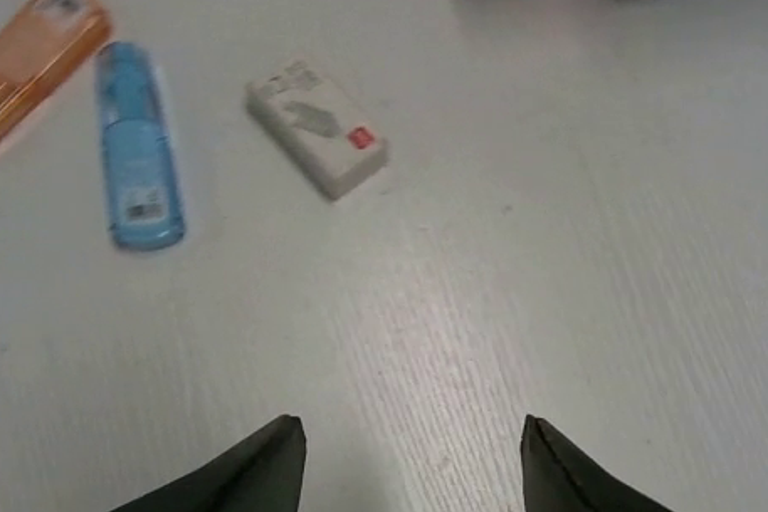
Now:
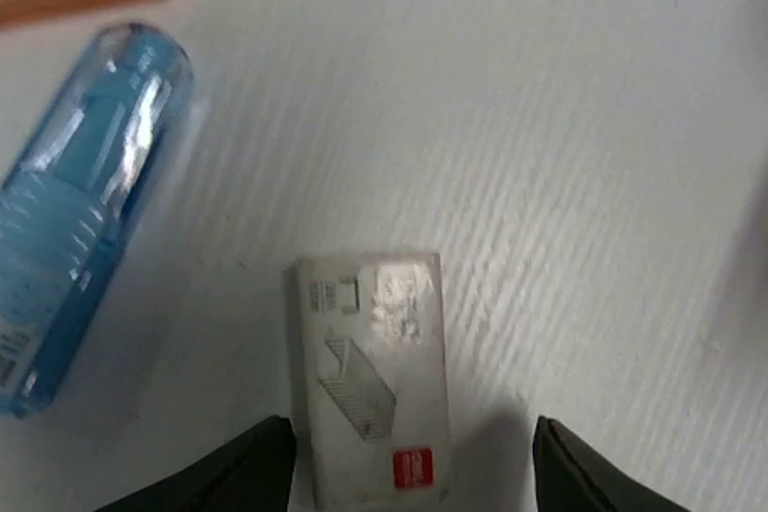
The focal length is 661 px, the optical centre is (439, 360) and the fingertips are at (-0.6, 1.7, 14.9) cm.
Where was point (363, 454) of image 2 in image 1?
[334, 143]
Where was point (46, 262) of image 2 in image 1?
[143, 156]
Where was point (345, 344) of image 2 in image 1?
[291, 104]
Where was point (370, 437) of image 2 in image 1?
[332, 136]
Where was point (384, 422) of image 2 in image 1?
[333, 126]
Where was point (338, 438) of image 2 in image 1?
[317, 143]
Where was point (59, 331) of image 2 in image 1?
[167, 182]
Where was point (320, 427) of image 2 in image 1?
[304, 143]
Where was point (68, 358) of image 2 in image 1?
[176, 195]
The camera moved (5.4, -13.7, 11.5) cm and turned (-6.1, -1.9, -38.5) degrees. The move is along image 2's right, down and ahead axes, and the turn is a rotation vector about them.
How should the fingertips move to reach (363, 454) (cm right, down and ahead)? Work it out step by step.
In image 1: (334, 143)
Lens distortion: small
With the camera's turn undone = (334, 143) rotated by (6.1, 1.9, 38.5) degrees = (539, 55)
Shift in y = 55 - 454 = -399 px
Pixels from centre = 55 - 360 = -305 px
Depth = (focal length * move down - pixels from centre * move ahead) / shift = (661 * (-13.7) - (-305) * 11.5) / (-399) = (-9055.7 - (-3507.5)) / (-399) = -5548.2 / (-399) = 13.9 cm
Right of the camera = (x - centre x) * depth / focal length = (363 - 439) * 13.9 / 661 = -1.6 cm
Down from the camera = (y - centre y) * depth / focal length = (454 - 360) * 13.9 / 661 = 2.0 cm
Offset = (right, down, depth) - fingertips = (-1.6, 2.0, 13.9) - (-0.6, 1.7, 14.9) = (-1.0, 0.3, -1.0) cm
Would the fingertips close on that exact spot? yes
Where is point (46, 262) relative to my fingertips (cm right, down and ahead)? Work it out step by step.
In image 1: (143, 156)
Lens distortion: small
With the camera's turn undone = (143, 156) rotated by (6.1, 1.9, 38.5) degrees = (374, -58)
Shift in x = 374 - 46 = 328 px
Pixels from centre = 374 - 439 = -65 px
Depth = (focal length * move right - pixels from centre * move ahead) / shift = (661 * 5.4 - (-65) * 11.5) / 328 = (3569.4 - (-747.5)) / 328 = 4316.9 / 328 = 13.2 cm
Right of the camera: about -8.0 cm
Down from the camera: about -2.0 cm
Offset = (right, down, depth) - fingertips = (-8.0, -2.0, 13.2) - (-0.6, 1.7, 14.9) = (-7.4, -3.7, -1.7) cm
Would the fingertips close on that exact spot? no
